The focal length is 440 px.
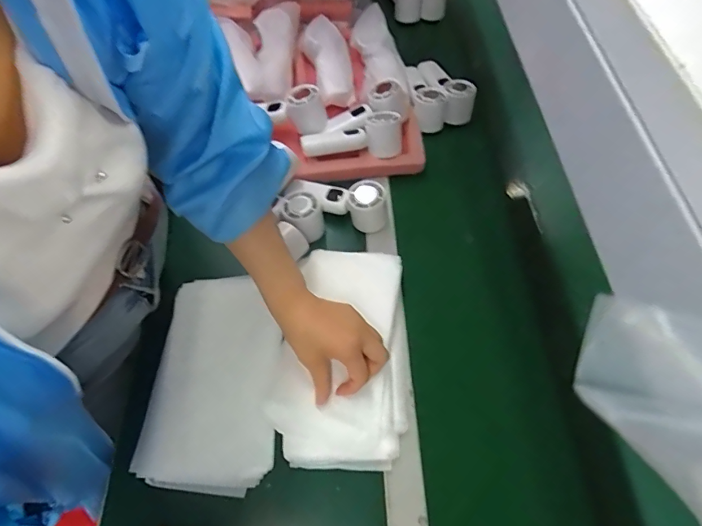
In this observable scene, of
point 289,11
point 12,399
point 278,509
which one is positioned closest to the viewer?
point 12,399

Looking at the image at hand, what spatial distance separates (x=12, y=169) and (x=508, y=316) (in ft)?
1.790

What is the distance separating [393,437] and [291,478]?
11.9 centimetres

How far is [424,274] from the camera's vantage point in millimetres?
643

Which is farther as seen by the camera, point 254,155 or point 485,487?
point 485,487

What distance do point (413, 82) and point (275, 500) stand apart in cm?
67.7

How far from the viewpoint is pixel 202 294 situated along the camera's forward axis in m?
0.588

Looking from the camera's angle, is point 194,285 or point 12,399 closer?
point 12,399

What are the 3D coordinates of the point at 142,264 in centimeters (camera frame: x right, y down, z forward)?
(-22.4, 0.2, 46.7)

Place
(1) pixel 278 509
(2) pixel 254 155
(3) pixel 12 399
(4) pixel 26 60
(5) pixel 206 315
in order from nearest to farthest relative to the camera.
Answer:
(4) pixel 26 60
(3) pixel 12 399
(2) pixel 254 155
(1) pixel 278 509
(5) pixel 206 315

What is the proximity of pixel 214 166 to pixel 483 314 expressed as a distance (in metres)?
0.398

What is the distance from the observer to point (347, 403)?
493 mm

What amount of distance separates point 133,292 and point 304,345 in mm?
187

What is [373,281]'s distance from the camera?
0.583 metres

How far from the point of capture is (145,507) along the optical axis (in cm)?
45.8

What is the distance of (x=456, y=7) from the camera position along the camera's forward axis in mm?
919

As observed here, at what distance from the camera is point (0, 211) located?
0.714 ft

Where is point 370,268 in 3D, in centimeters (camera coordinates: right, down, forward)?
(2.7, 0.8, 59.1)

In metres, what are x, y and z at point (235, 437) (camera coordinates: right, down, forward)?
(-0.130, 0.198, 0.494)

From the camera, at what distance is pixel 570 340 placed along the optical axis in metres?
0.544

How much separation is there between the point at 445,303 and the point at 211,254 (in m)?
0.337

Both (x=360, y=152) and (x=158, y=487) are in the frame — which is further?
(x=360, y=152)

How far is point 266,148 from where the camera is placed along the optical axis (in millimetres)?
417
